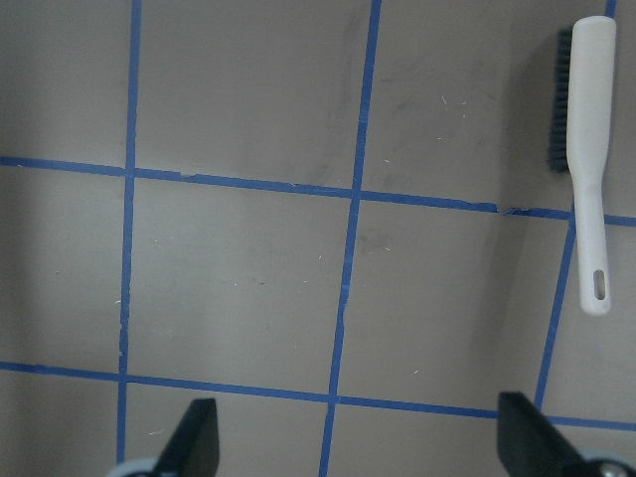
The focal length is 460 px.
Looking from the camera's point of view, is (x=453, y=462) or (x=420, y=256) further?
(x=453, y=462)

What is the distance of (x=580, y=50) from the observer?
0.42 m

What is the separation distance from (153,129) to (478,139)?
0.34 metres

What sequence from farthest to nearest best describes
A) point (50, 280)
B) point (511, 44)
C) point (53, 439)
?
1. point (53, 439)
2. point (50, 280)
3. point (511, 44)

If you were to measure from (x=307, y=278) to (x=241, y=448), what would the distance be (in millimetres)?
223

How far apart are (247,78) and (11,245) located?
0.32 m

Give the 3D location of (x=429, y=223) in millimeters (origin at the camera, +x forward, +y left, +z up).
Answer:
(497, -119, 18)

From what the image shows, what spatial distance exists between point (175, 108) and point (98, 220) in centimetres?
14.7

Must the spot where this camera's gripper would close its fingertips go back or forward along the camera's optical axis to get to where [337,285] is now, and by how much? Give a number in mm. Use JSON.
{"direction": "forward", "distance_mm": 349}

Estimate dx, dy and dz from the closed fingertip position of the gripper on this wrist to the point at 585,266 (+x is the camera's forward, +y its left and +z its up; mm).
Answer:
(262, -232, 33)

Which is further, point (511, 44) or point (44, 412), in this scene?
point (44, 412)

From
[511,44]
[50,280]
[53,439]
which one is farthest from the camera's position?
[53,439]

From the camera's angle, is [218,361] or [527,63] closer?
[527,63]

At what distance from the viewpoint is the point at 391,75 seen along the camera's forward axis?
0.47m

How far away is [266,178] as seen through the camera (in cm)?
49.1

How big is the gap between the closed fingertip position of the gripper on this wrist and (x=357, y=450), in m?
0.43

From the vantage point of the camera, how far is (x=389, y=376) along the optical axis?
527 millimetres

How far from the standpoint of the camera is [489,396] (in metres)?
0.53

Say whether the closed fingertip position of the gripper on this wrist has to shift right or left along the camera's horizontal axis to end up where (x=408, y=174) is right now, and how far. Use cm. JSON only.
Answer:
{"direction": "right", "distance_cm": 8.2}

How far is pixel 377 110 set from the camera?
47.7cm

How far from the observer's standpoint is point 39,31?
46.8cm

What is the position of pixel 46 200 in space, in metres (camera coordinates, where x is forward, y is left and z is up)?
(0.498, 0.296, 0.043)

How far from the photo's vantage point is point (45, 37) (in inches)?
18.48

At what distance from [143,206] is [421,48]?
334 mm

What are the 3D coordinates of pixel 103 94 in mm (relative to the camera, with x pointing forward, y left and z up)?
(478, 224, 151)

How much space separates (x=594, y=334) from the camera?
0.52m

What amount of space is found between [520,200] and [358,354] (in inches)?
9.60
